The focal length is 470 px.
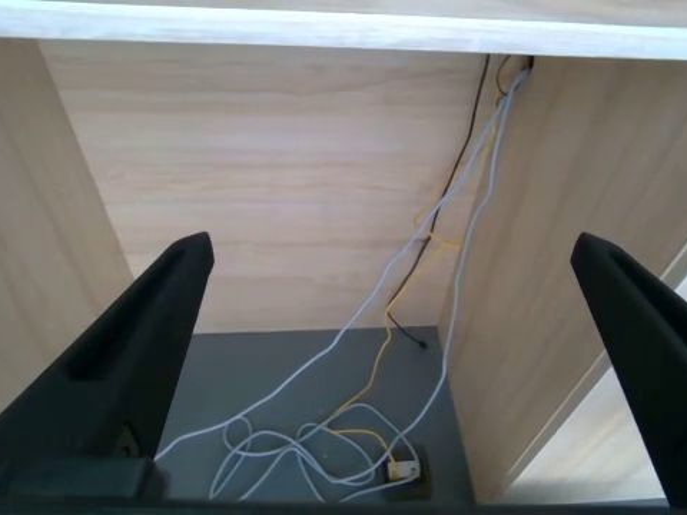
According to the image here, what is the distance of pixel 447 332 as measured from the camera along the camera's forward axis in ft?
3.841

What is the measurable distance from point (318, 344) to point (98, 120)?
0.693 m

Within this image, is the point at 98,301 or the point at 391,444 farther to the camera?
the point at 391,444

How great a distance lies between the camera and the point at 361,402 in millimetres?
1120

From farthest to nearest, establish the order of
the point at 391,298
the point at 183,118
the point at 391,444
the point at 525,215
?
the point at 391,298 → the point at 391,444 → the point at 183,118 → the point at 525,215

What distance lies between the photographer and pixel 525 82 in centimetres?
75.5

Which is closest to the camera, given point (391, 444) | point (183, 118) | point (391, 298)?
point (183, 118)

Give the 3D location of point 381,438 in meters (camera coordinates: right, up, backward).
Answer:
(0.088, -0.413, -1.071)

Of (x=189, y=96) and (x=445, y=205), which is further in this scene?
(x=445, y=205)

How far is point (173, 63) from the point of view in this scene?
77.0 cm

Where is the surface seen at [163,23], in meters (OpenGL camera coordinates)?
(-0.091, 0.120, -0.251)

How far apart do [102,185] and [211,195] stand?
0.195m

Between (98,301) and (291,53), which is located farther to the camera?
(98,301)

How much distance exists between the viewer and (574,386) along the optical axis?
0.626 metres

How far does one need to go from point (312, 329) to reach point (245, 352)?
17.8cm

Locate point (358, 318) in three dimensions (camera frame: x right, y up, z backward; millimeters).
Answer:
(42, -161, -1227)

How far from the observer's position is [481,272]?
0.948m

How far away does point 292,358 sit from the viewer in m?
1.191

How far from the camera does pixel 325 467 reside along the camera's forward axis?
1033 millimetres

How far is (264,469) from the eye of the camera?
40.45 inches

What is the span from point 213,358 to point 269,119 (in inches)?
24.71

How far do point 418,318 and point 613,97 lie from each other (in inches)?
31.09

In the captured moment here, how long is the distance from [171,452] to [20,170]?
0.657 m
